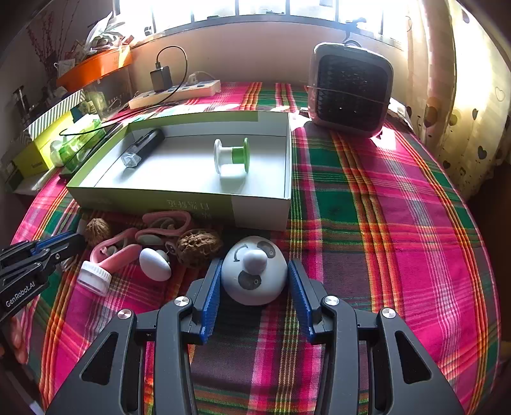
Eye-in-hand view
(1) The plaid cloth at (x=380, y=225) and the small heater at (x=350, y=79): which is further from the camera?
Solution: small heater
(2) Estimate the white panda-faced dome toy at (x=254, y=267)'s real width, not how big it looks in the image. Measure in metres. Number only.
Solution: 0.038
